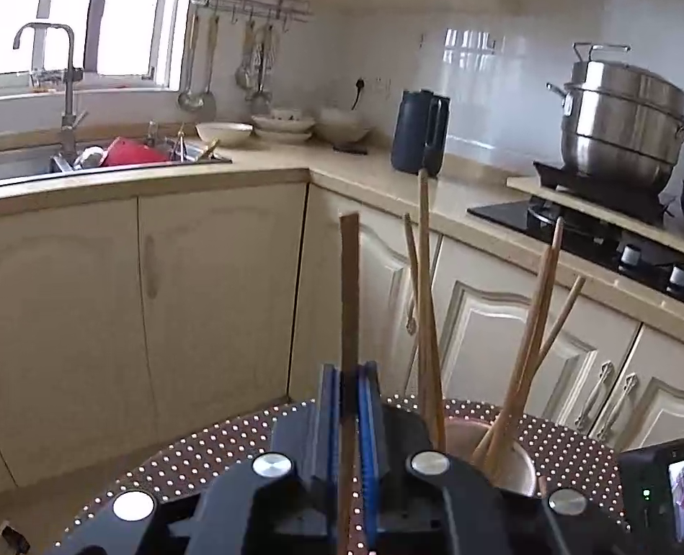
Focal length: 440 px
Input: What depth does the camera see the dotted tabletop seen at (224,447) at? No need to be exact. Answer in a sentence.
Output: From the lens, the dotted tabletop seen at (224,447) is about 358 millimetres away.
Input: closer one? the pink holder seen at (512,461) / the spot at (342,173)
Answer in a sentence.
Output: Looking at the pink holder seen at (512,461) and the spot at (342,173), what sits nearer the lens is the pink holder seen at (512,461).
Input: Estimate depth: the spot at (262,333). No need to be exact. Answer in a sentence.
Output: The z-distance from the camera to the spot at (262,333) is 1191 millimetres.
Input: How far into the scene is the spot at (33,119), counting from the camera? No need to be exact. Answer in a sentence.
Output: The distance between the lens and the spot at (33,119) is 1013 millimetres.
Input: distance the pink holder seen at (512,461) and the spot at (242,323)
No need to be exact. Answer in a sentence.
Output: The real-world distance between the pink holder seen at (512,461) and the spot at (242,323) is approximately 954 millimetres.
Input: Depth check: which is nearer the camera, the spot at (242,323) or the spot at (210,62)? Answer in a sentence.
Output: Depth-wise, of the spot at (242,323) and the spot at (210,62), the nearer is the spot at (242,323).
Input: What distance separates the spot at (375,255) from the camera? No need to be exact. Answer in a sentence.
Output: The spot at (375,255) has a depth from the camera of 986 millimetres.
